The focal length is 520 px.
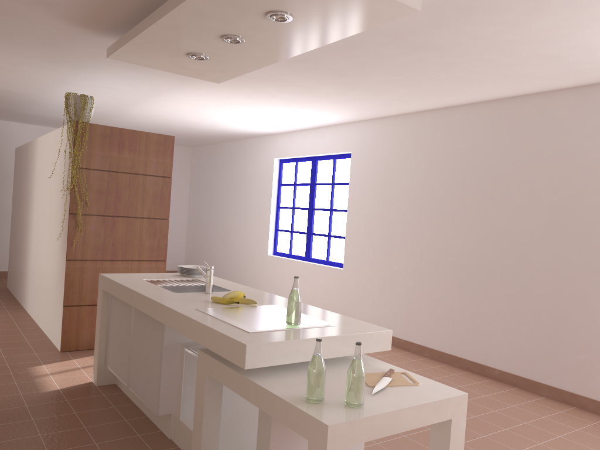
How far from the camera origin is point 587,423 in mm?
3666

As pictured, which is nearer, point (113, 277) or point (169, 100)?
point (113, 277)

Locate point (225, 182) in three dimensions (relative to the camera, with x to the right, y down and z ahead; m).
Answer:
(-1.27, -0.73, 8.90)

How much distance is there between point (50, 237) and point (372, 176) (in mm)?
3461

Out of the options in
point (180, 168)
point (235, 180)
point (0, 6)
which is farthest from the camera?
point (180, 168)

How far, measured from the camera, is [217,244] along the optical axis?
9037mm

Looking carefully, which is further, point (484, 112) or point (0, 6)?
point (484, 112)

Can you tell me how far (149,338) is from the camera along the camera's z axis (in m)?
3.04

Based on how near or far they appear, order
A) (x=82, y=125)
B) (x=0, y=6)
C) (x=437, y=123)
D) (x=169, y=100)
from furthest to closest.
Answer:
(x=169, y=100)
(x=437, y=123)
(x=82, y=125)
(x=0, y=6)

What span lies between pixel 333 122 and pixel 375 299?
221 cm

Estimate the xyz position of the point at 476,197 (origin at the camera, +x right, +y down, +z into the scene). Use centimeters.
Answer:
(164, -26, 484)

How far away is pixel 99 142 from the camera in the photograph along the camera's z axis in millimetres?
4578

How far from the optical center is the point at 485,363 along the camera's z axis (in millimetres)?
4678

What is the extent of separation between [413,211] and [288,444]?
364 centimetres

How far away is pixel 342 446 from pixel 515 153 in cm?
357

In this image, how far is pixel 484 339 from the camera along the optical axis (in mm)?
4701

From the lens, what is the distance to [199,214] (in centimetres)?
969

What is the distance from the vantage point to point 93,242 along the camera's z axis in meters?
4.60

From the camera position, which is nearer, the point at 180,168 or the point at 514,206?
the point at 514,206

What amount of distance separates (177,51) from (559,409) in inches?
150

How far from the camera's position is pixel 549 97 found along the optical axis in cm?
431

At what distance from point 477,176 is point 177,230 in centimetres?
659

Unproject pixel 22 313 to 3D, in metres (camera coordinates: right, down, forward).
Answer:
(-3.15, 1.00, 5.89)
